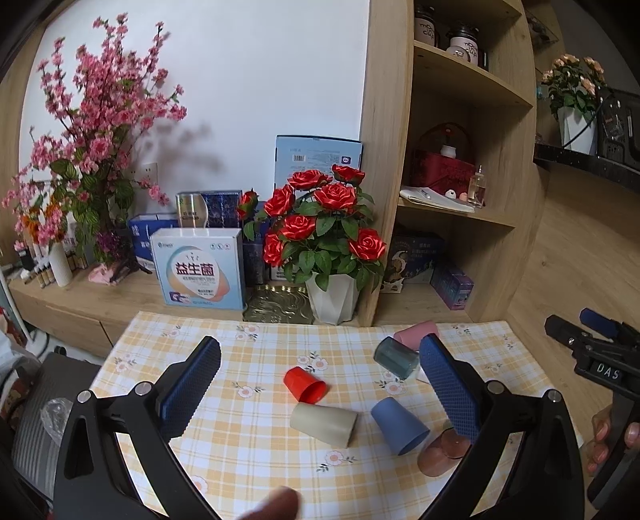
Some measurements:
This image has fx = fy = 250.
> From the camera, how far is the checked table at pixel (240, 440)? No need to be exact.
around 34 centimetres
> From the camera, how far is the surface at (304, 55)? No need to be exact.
around 62 centimetres
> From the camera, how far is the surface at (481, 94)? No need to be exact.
around 48 centimetres
